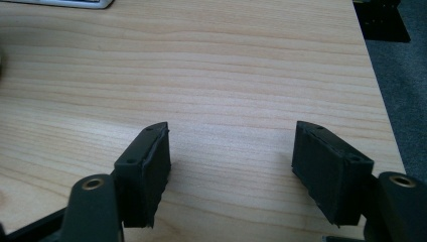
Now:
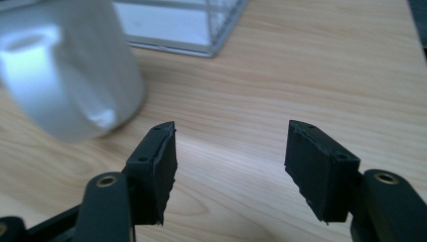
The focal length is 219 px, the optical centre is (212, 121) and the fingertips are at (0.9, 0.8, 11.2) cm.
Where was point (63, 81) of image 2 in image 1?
out of view
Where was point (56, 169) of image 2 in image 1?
out of view
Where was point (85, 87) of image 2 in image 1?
out of view
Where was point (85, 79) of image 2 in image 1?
out of view
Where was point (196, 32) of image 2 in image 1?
out of view
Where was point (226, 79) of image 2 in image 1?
[123, 33]
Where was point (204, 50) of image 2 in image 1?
[95, 0]
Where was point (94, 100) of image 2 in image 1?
out of view
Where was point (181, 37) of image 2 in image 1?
out of view
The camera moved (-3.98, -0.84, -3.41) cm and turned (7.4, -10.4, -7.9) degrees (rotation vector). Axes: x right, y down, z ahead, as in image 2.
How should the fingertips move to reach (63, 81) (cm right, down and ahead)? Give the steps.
Same point in image 1: out of view, so can't triangulate
Estimated depth ~ 9.9 cm
Right of the camera = (x - centre x) * depth / focal length = (63 - 212) * 9.9 / 219 = -6.7 cm
Down from the camera = (y - centre y) * depth / focal length = (81 - 121) * 9.9 / 219 = -1.8 cm
From the fingertips = (right, down, depth) - fingertips = (-6.7, -1.8, 9.9) - (0.9, 0.8, 11.2) = (-7.6, -2.6, -1.3) cm
Is that point where the fingertips would close? no
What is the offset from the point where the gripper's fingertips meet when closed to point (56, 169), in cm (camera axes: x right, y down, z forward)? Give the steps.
Same point in image 1: out of view, so can't triangulate
Estimated depth ~ 16.0 cm
Right of the camera = (x - centre x) * depth / focal length = (56 - 212) * 16.0 / 219 = -11.4 cm
Down from the camera = (y - centre y) * depth / focal length = (169 - 121) * 16.0 / 219 = 3.5 cm
From the fingertips = (right, down, depth) - fingertips = (-11.4, 3.5, 16.0) - (0.9, 0.8, 11.2) = (-12.3, 2.7, 4.8) cm
Is that point where the fingertips would close? no
